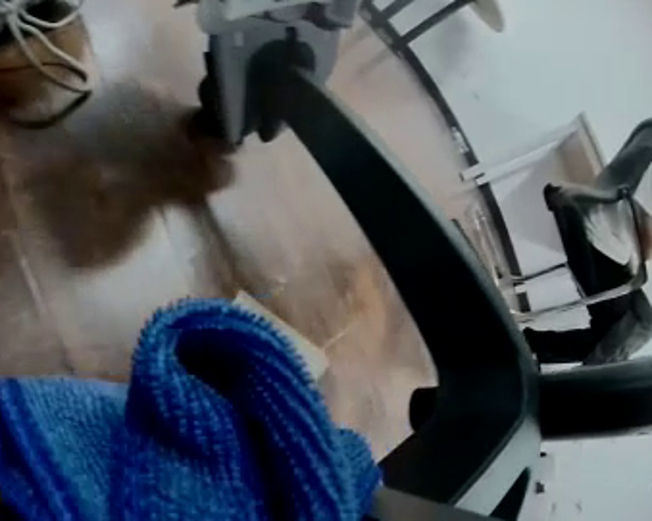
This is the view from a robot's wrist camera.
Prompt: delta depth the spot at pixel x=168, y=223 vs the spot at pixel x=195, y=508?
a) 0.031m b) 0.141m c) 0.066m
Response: b

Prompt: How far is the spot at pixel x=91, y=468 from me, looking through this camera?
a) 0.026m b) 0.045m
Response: b

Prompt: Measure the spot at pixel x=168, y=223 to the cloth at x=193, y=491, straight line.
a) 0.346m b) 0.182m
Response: b

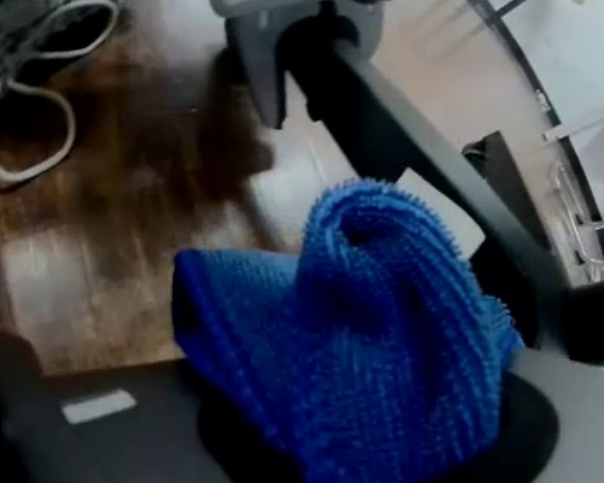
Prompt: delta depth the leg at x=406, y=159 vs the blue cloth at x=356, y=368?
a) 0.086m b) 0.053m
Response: b

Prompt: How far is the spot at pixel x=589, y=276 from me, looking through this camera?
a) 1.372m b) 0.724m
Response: b

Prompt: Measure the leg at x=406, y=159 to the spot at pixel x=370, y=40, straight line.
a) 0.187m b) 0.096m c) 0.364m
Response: b

